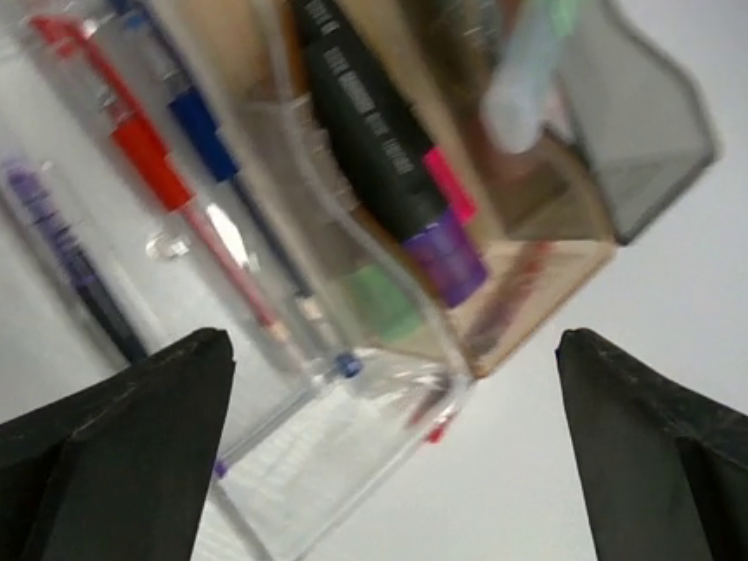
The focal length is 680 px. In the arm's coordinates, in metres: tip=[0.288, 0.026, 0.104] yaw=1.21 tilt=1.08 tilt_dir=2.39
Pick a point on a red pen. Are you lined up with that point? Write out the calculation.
Red pen: at (90, 68)
Spot straight below the gripper: (233, 332)
Error right in the picture ≈ -0.048 m
Error up in the picture ≈ 0.081 m
Picture right, in the arm's axes = (cos(yaw), sin(yaw)) = (cos(1.21), sin(1.21)) = (0.353, 0.936)
Picture up, in the arm's axes = (-sin(yaw), cos(yaw)) = (-0.936, 0.353)
Move = error right × picture right + error up × picture up = -0.048 × (0.353, 0.936) + 0.081 × (-0.936, 0.353) = (-0.093, -0.016) m
Target = tip + move = (0.288, 0.026) + (-0.093, -0.016) = (0.195, 0.010) m
Length of the move = √((-0.093)² + (-0.016)²) = 0.094 m
Lined up (within 0.02 m)? 0.094 ≥ 0.02, so no
